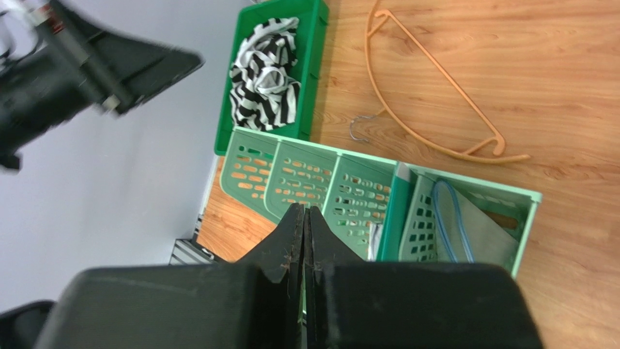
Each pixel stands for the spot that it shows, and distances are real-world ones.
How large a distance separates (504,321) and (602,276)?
50.8 cm

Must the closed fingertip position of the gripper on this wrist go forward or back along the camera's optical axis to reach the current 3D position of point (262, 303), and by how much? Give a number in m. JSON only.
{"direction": "back", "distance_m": 0.106}

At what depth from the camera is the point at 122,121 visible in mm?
694

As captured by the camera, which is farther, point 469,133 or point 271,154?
point 469,133

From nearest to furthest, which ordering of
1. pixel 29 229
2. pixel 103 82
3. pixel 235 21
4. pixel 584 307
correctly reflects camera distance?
1. pixel 103 82
2. pixel 584 307
3. pixel 29 229
4. pixel 235 21

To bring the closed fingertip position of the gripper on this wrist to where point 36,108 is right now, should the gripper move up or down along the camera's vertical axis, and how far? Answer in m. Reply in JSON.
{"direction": "up", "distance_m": 0.073}

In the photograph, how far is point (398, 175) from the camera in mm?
231

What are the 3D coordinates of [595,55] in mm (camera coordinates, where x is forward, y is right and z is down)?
(419, 391, -160)

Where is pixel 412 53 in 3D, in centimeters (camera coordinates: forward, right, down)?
(56.8, 19.5, -21.9)

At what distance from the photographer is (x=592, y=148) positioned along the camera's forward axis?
40.6 cm

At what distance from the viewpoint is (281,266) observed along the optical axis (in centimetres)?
7.4

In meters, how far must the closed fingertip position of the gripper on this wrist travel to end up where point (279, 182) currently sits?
0.219

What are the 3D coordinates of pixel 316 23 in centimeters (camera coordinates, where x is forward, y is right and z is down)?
(63.8, 2.2, -30.8)

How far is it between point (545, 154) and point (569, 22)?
0.634ft

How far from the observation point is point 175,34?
0.738m

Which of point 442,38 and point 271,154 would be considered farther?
point 442,38

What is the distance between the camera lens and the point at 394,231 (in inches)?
9.56

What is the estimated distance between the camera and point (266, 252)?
8.6 centimetres

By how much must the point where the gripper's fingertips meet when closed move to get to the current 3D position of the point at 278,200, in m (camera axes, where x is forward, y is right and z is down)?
(0.224, -0.032, 0.015)

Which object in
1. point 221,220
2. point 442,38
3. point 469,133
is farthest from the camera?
point 221,220

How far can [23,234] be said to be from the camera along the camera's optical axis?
0.604m

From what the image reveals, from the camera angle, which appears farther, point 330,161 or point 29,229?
point 29,229

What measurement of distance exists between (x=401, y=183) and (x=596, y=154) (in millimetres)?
346

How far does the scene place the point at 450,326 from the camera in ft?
0.099

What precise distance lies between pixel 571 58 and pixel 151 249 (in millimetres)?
947

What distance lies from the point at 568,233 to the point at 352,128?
1.211 feet

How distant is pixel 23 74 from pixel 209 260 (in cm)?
61.9
